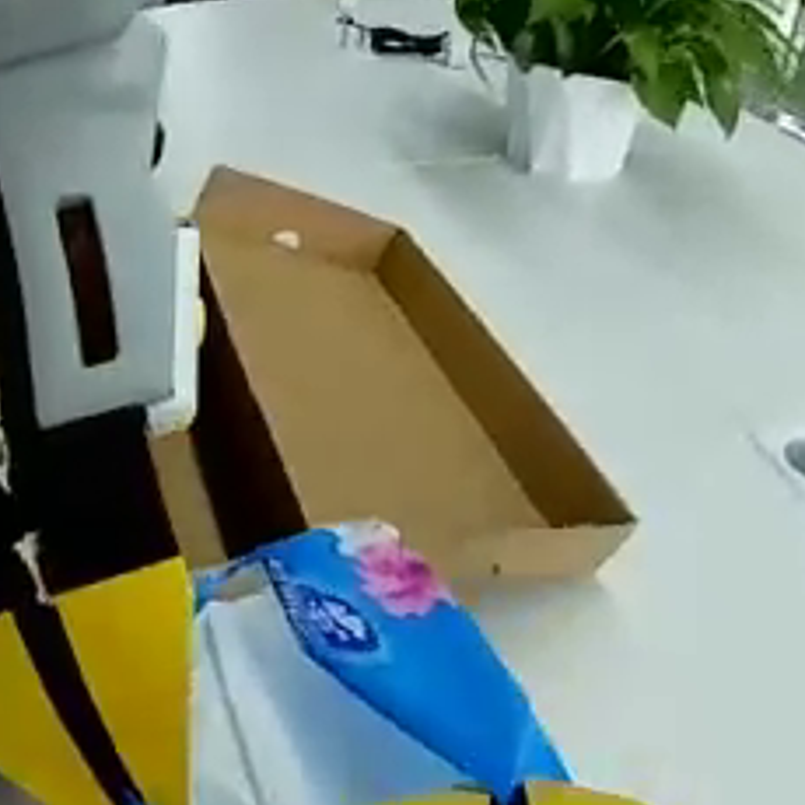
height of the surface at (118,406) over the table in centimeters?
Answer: 24.1 cm.
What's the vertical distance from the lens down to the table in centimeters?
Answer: 30.9 cm.
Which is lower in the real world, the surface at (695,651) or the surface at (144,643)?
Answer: The surface at (695,651).
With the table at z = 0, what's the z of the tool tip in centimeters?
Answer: 18.2 cm.
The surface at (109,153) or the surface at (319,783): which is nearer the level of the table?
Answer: The surface at (319,783).
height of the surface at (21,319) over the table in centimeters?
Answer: 25.2 cm.
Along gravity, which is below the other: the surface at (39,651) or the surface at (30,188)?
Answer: The surface at (39,651).
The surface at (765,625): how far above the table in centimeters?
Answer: 0.0 cm.
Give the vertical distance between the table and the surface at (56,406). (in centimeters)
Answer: 24.2 cm.
